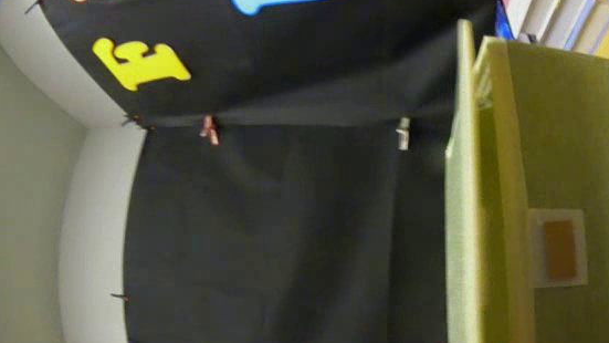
Looking through the camera, the surface at 253,58 is about 98 cm away.
Looking through the camera, the surface at 365,188 is about 105 cm away.
Looking through the camera, the surface at 289,193 is about 112 cm away.
Looking through the camera, the surface at 269,154 is about 119 cm away.
Looking through the camera, the surface at 599,23 is about 26 cm away.
Looking through the camera, the surface at 388,158 is about 105 cm away.
